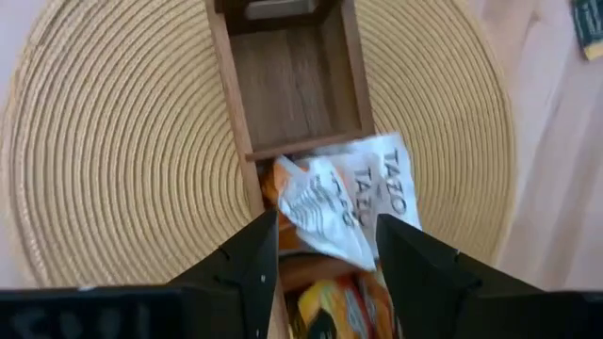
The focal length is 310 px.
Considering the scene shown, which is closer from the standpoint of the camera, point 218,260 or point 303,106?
point 218,260

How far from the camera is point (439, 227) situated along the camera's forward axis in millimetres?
253

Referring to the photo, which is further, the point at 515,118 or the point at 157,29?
the point at 515,118

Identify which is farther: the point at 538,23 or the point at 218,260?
the point at 538,23

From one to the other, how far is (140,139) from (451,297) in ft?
0.64

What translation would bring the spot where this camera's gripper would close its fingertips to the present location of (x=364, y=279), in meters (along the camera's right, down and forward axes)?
(0.027, 0.047, 0.081)

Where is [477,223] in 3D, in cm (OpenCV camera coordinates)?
(14.8, 4.4, 26.0)

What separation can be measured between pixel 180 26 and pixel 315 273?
0.579 feet

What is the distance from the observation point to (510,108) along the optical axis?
25.2 centimetres

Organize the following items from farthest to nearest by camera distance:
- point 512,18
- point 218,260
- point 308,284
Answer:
point 512,18, point 308,284, point 218,260

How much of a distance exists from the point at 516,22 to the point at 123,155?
1.022 feet

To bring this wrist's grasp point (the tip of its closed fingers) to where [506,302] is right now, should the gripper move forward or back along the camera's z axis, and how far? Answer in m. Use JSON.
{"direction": "back", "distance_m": 0.061}

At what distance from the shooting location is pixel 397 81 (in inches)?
8.99

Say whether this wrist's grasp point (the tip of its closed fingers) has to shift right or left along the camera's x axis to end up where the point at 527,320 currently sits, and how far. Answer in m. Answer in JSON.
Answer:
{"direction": "right", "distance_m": 0.023}

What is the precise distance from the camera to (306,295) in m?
0.18

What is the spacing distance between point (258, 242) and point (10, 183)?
0.642 ft

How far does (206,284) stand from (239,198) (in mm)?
158

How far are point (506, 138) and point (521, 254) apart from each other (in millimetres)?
108

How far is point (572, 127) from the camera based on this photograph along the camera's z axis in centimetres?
26.6

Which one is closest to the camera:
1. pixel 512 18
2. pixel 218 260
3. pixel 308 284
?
pixel 218 260

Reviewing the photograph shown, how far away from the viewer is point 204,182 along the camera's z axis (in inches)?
8.16

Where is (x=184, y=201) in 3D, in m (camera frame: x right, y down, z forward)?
(-0.081, 0.020, 0.205)

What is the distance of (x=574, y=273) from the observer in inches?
11.35

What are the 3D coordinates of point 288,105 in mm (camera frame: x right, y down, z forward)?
(-11, -47, 213)

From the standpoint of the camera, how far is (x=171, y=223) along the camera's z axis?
206 mm

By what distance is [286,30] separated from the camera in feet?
0.68

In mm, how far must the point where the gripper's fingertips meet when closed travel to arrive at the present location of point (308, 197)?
51
